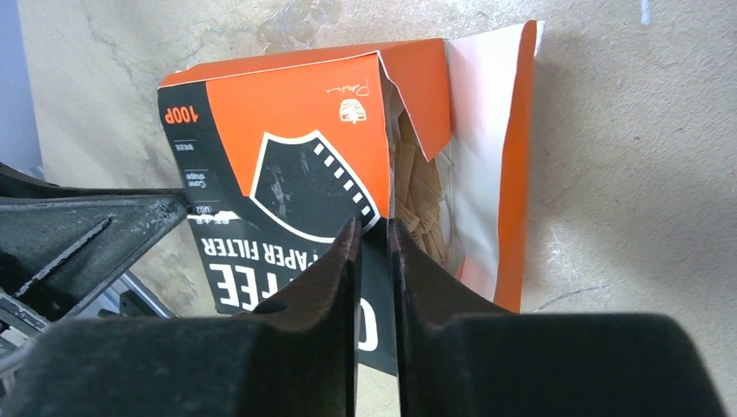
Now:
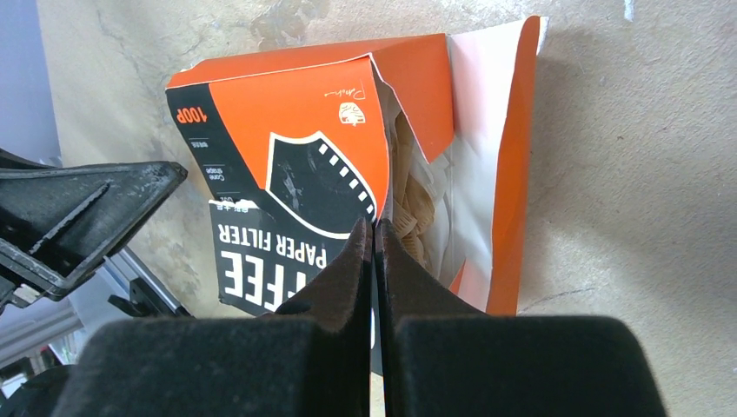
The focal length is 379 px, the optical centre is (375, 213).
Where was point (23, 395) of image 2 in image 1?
out of view
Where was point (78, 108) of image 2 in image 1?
[63, 115]
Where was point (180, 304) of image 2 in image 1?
[174, 315]
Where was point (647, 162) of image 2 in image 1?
[663, 161]
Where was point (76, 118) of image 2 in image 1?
[60, 126]
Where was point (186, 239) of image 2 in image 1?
[182, 249]
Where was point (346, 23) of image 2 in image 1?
[358, 28]
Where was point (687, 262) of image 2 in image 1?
[702, 257]
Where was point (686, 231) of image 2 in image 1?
[701, 227]
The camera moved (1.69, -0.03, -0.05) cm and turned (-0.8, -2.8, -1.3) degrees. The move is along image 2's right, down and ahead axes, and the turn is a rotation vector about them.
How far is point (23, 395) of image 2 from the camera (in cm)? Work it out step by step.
Same point in image 1: out of view, so can't triangulate
Depth by eye ~ 30.9 cm
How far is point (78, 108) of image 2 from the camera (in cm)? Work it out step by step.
Same point in image 1: (63, 115)
Lens distortion: small
Without the rotation = (63, 115) rotated by (0.8, 2.8, 1.3) degrees = (94, 107)
Parallax in x = 94 - 78 = 16 px
Pixels from centre = 94 - 375 = -281 px
Depth = (focal length * move right - pixels from centre * move ahead) / parallax = (379 * 1.69 - (-281) * (-0.05)) / 16 = (640.51 - 14.05) / 16 = 626.46 / 16 = 39.2 cm
